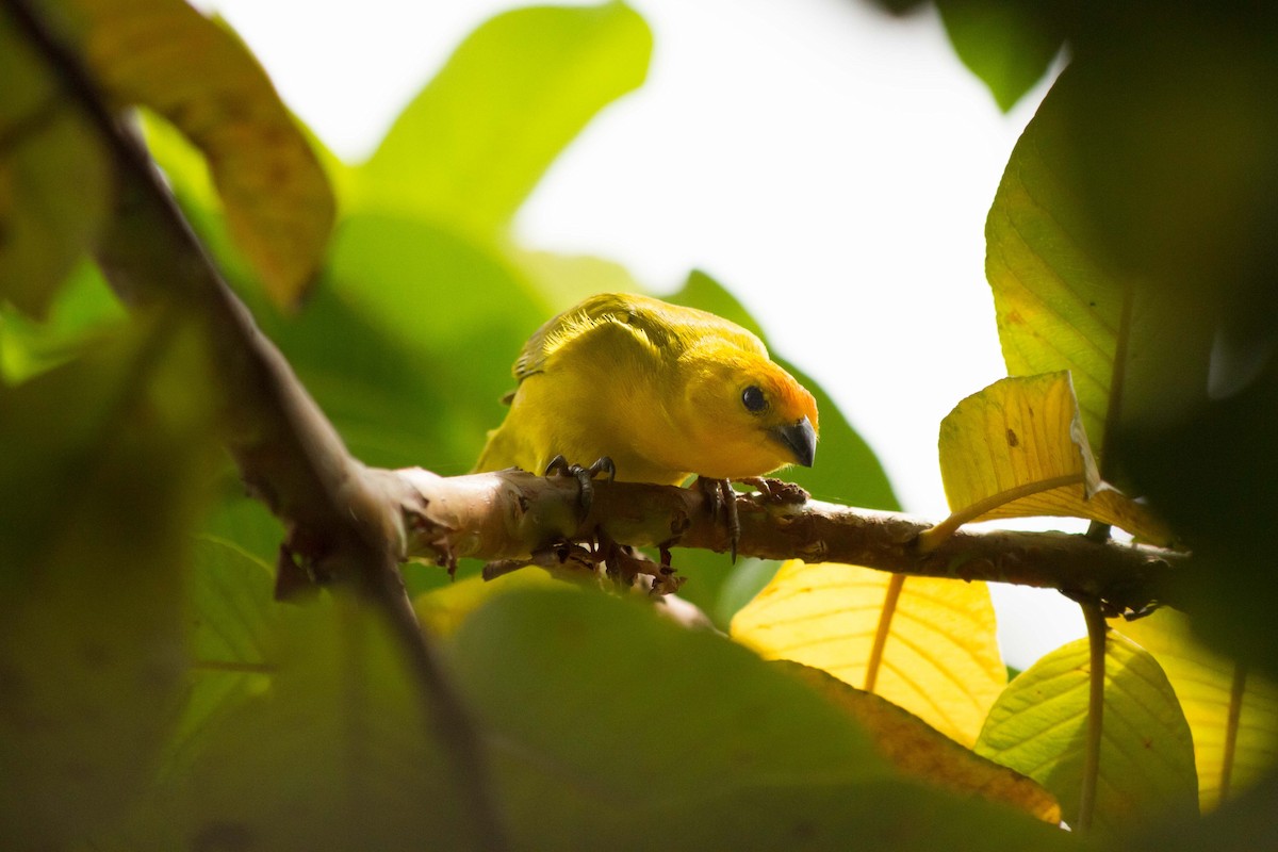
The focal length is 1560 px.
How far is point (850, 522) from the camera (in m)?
0.485
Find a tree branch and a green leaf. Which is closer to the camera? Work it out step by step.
Tree branch: pixel (771, 533), depth: about 49.1 cm
Green leaf: pixel (1052, 276), depth: about 44.5 cm
Compare the depths: 44.5 < 49.1
Answer: green leaf
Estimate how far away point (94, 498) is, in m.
0.264
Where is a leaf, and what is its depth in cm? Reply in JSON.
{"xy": [1088, 282], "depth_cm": 42.6}
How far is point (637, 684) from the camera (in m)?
0.271
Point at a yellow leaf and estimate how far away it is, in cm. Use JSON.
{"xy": [931, 750], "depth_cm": 40.5}
